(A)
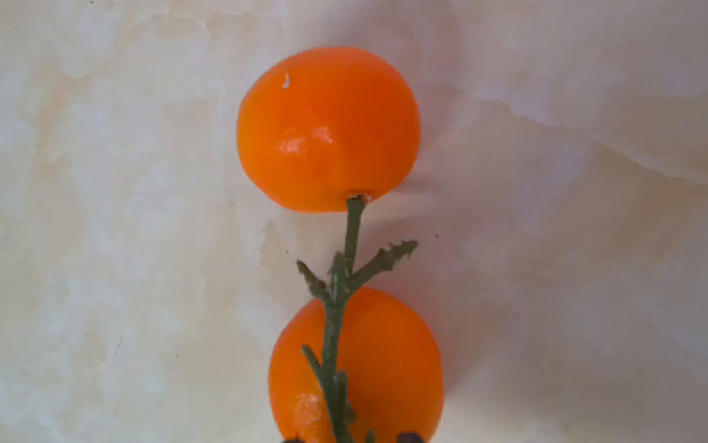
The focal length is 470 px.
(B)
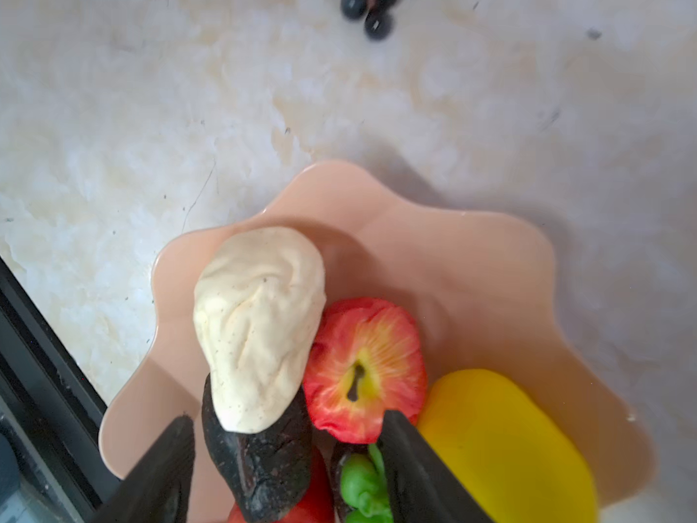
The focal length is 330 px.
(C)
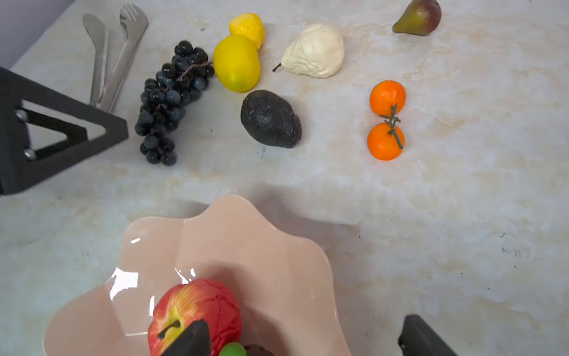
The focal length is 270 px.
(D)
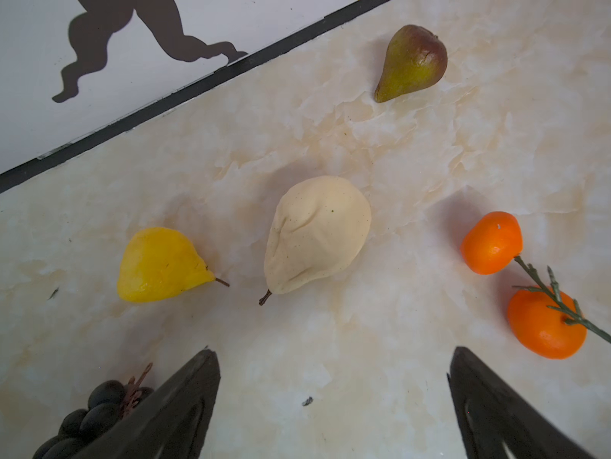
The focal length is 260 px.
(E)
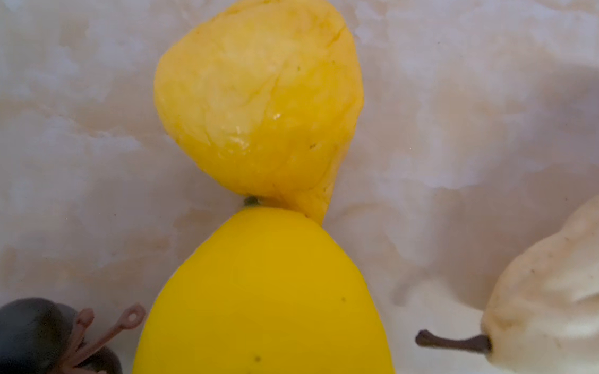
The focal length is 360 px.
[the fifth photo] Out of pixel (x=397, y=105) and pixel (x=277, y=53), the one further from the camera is pixel (x=397, y=105).
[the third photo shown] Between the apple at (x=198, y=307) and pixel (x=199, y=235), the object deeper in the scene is pixel (x=199, y=235).
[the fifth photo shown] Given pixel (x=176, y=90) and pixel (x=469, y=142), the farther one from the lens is pixel (x=469, y=142).
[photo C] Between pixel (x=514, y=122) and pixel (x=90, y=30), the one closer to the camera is pixel (x=514, y=122).
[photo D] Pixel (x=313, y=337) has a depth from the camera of 7.9 in.
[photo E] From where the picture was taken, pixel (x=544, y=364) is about 3.6 in away.
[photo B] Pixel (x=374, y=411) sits 6.3 in from the camera.
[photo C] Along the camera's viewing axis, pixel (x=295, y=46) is 14.4 in out.
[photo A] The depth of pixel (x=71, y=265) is 6.6 in.
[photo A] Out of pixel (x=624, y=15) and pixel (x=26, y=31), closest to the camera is pixel (x=624, y=15).
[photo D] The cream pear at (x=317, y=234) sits 6.3 in from the camera.
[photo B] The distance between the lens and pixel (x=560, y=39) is 9.5 in.
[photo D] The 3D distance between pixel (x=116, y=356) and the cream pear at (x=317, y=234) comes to 7.8 in.
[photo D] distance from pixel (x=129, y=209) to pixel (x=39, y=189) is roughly 4.2 in
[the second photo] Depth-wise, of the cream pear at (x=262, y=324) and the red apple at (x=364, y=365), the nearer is the cream pear.
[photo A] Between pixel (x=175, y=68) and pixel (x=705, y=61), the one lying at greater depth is pixel (x=175, y=68).
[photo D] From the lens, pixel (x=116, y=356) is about 9.0 in away.
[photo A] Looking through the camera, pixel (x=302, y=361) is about 4.3 in away.
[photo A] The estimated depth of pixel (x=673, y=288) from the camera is 4.4 in.
